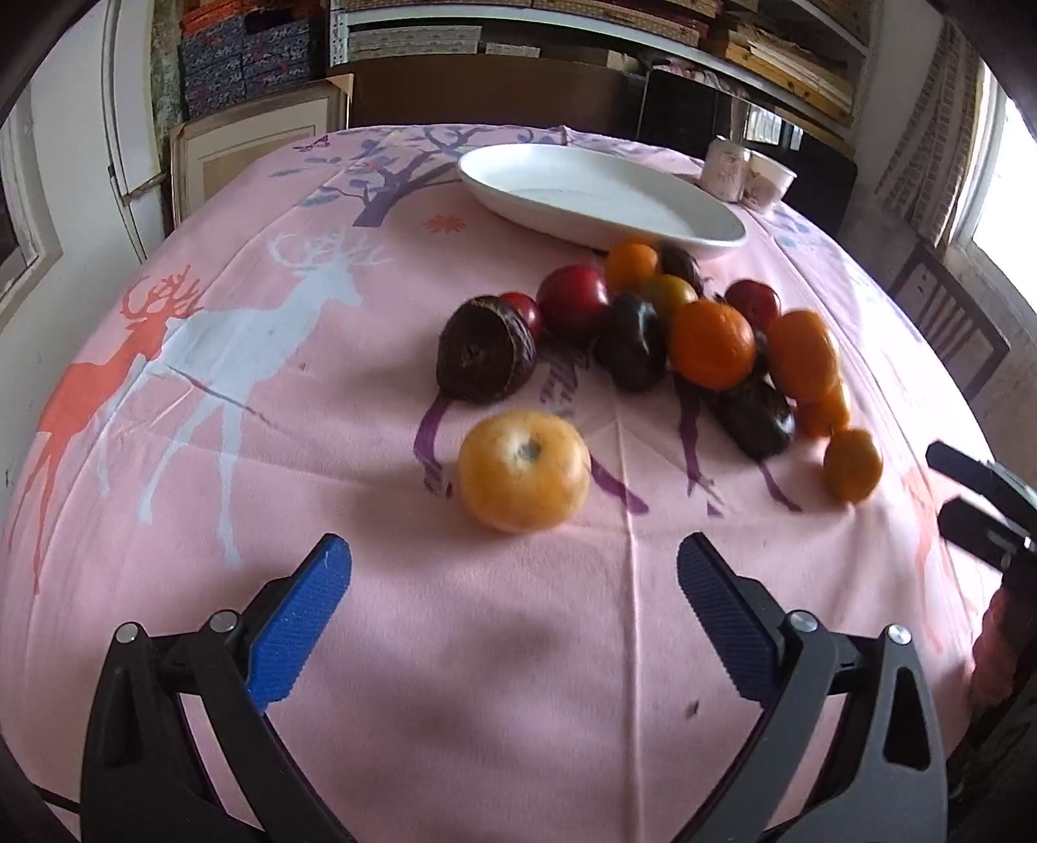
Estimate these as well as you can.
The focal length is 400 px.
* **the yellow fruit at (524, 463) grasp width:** 41 millimetres
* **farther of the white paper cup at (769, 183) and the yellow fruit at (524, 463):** The white paper cup
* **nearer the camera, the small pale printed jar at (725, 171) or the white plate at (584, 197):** The white plate
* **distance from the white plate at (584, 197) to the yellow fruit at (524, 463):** 312 millimetres
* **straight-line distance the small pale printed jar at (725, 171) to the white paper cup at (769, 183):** 69 millimetres
